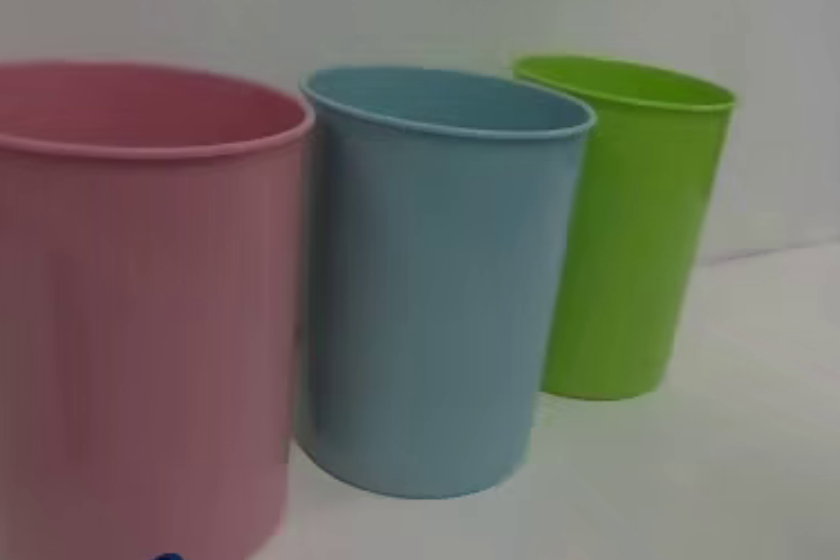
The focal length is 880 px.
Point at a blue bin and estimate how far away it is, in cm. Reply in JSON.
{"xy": [435, 247], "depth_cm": 46.0}
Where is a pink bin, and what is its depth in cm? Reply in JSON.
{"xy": [148, 267], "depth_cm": 35.5}
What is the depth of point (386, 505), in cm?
52.4
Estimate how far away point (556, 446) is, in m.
0.61
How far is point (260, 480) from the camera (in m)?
0.45
